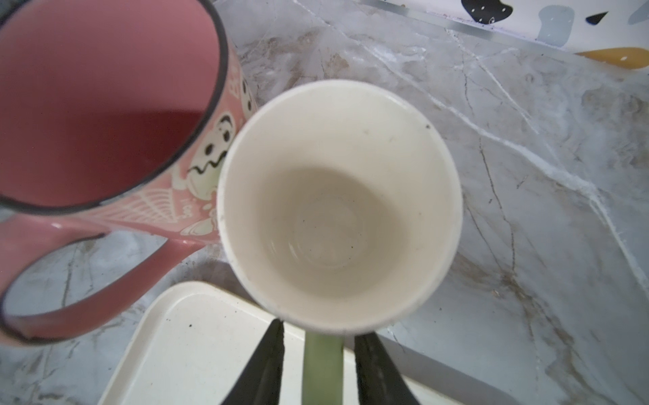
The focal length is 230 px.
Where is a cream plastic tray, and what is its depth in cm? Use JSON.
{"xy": [201, 329], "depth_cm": 15.9}
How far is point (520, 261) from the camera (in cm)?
16.9
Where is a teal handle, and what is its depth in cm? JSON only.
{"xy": [323, 346], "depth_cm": 7.6}
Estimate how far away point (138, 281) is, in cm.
11.8
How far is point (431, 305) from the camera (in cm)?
16.3
